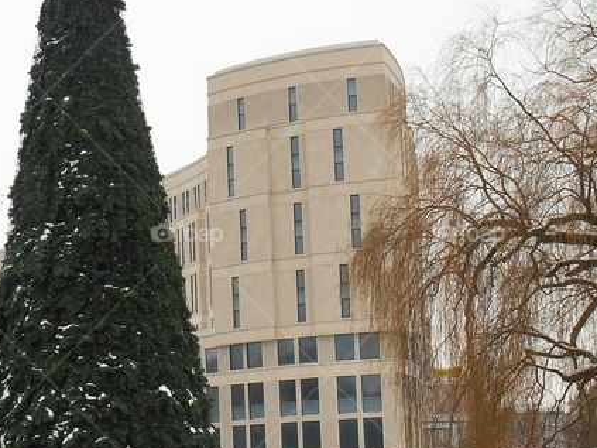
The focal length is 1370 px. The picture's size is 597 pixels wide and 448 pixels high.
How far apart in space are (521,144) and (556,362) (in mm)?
4417

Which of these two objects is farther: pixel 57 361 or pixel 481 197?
pixel 481 197

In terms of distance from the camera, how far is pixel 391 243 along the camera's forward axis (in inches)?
1109

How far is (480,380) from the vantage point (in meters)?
26.0

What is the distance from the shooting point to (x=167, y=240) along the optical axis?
59.0 feet

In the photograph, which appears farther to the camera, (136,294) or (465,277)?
(465,277)

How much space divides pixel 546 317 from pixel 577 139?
3422mm

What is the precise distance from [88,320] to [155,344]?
3.16ft

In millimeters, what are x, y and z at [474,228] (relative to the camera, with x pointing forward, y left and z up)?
(26902, -3379, -90)

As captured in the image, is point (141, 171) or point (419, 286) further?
point (419, 286)

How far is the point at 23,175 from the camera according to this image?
59.2ft

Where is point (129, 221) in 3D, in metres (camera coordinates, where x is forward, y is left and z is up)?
(17.60, 2.19, 0.04)

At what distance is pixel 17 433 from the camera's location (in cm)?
1662

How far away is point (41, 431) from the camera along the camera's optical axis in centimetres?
1656

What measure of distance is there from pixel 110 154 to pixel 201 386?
328 cm

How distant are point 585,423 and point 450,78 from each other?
7599mm

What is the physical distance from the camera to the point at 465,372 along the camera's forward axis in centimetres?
2635

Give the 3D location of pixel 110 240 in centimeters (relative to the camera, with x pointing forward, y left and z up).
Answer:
(1741, 240, -21)

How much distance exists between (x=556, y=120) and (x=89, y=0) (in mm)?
11425

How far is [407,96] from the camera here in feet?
95.3

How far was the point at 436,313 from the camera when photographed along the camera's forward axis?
27320mm
